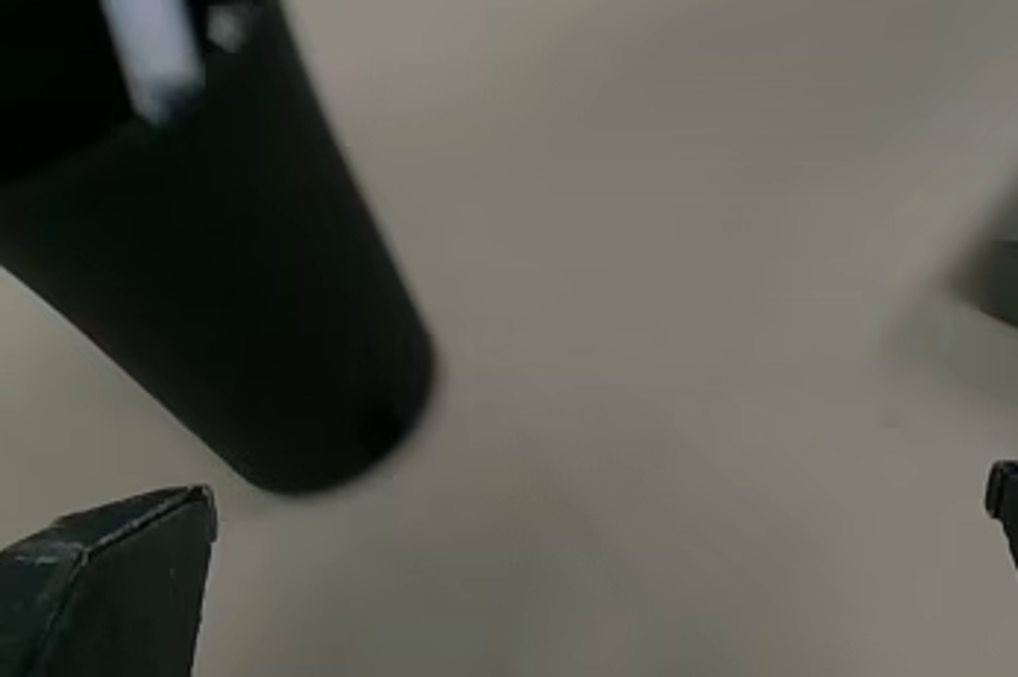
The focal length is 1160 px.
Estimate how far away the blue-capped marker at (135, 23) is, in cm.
22.9
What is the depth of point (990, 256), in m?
0.239
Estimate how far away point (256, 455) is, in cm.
26.0
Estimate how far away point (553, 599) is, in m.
0.232
